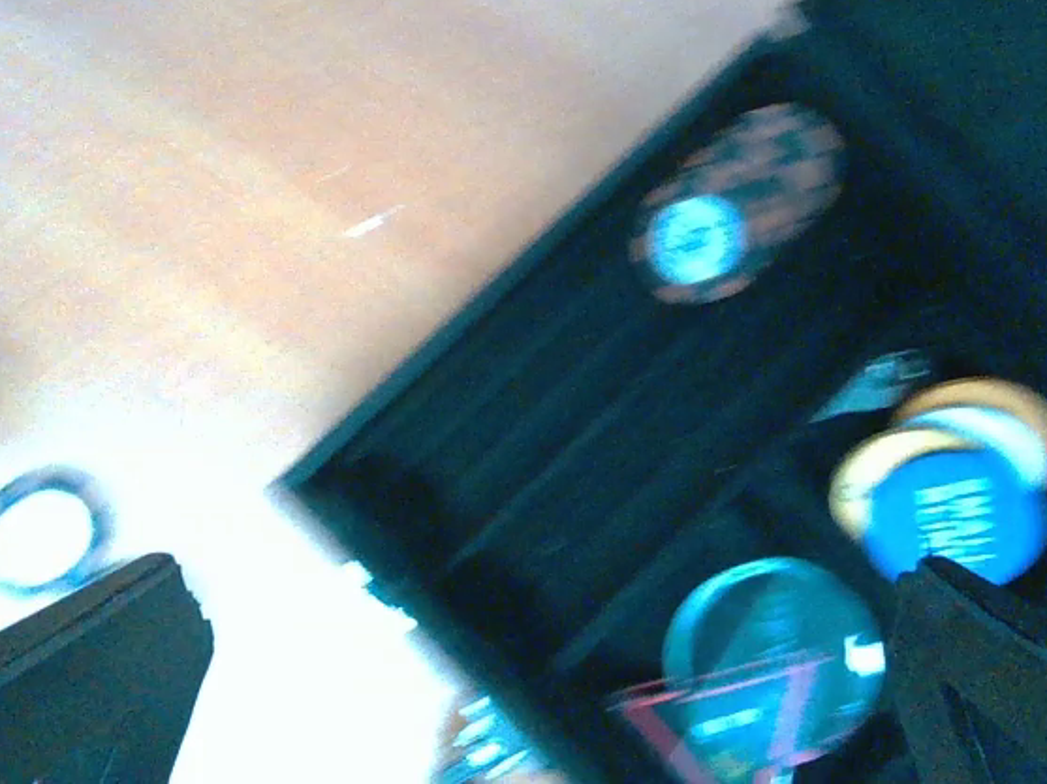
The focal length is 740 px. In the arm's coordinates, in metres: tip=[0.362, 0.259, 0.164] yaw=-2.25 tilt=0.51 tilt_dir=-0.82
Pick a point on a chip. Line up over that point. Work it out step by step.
Chip: pixel (752, 190)
Going straight down, the gripper lands at: (511, 459)
Error right in the picture ≈ 0.071 m
Error up in the picture ≈ 0.083 m
Picture right, in the arm's axes = (cos(yaw), sin(yaw)) = (cos(-2.25), sin(-2.25)) = (-0.628, -0.778)
Picture up, in the arm's axes = (-sin(yaw), cos(yaw)) = (0.778, -0.628)
Move = error right × picture right + error up × picture up = 0.071 × (-0.628, -0.778) + 0.083 × (0.778, -0.628) = (0.020, -0.107) m
Target = tip + move = (0.362, 0.259) + (0.020, -0.107) = (0.382, 0.152) m
Length of the move = √(0.020² + (-0.107)²) = 0.109 m
Lined up before the move (within 0.02 m)? 0.109 ≥ 0.02, so no
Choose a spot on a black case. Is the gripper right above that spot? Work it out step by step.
Black case: pixel (591, 446)
Going straight down, the gripper lands at: (511, 459)
Error right in the picture ≈ 0.026 m
Error up in the picture ≈ 0.004 m
Picture right, in the arm's axes = (cos(yaw), sin(yaw)) = (cos(-2.25), sin(-2.25)) = (-0.628, -0.778)
Picture up, in the arm's axes = (-sin(yaw), cos(yaw)) = (0.778, -0.628)
Move = error right × picture right + error up × picture up = 0.026 × (-0.628, -0.778) + 0.004 × (0.778, -0.628) = (-0.013, -0.023) m
Target = tip + move = (0.362, 0.259) + (-0.013, -0.023) = (0.349, 0.236) m
Length of the move = √((-0.013)² + (-0.023)²) = 0.026 m
Lined up (within 0.02 m)? 0.026 ≥ 0.02, so no
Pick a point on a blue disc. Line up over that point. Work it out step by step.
Blue disc: pixel (961, 506)
Going straight down, the gripper lands at: (511, 459)
Error right in the picture ≈ 0.142 m
Error up in the picture ≈ -0.014 m
Picture right, in the arm's axes = (cos(yaw), sin(yaw)) = (cos(-2.25), sin(-2.25)) = (-0.628, -0.778)
Picture up, in the arm's axes = (-sin(yaw), cos(yaw)) = (0.778, -0.628)
Move = error right × picture right + error up × picture up = 0.142 × (-0.628, -0.778) + (-0.014) × (0.778, -0.628) = (-0.100, -0.102) m
Target = tip + move = (0.362, 0.259) + (-0.100, -0.102) = (0.262, 0.157) m
Length of the move = √((-0.100)² + (-0.102)²) = 0.143 m
Lined up before the move (within 0.02 m)? 0.143 ≥ 0.02, so no
